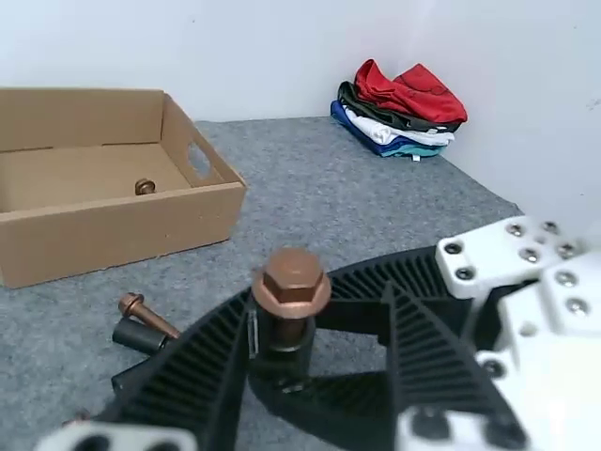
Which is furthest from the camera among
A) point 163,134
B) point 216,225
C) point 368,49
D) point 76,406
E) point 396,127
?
point 368,49

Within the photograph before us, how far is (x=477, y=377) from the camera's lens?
8.3cm

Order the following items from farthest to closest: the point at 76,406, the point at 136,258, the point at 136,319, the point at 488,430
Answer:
1. the point at 136,258
2. the point at 136,319
3. the point at 76,406
4. the point at 488,430

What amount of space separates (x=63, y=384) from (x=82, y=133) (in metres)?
0.28

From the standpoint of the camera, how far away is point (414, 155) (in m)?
0.70

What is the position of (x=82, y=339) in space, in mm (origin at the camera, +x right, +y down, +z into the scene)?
(-151, 79, 296)

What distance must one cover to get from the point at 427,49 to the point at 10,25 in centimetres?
61.4

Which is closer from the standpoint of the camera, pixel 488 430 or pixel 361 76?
pixel 488 430

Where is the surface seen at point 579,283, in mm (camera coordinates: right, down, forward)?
(71, 14, 107)

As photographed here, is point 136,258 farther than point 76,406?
Yes

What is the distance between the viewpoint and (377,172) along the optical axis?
629 mm

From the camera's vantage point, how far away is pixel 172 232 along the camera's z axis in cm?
36.3

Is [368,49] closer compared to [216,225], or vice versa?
[216,225]

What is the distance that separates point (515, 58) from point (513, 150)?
13.6cm

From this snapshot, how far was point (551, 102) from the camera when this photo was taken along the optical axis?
610 millimetres

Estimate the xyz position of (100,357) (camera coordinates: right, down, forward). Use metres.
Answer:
(-0.136, 0.089, 0.289)

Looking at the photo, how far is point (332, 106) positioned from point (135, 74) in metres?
0.34

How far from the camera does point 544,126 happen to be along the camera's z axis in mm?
624

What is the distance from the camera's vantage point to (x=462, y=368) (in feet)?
0.28

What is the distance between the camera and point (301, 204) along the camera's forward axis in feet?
1.65

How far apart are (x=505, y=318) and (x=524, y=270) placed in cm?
1.7

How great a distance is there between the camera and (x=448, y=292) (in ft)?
0.43

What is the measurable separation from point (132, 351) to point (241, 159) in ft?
0.99
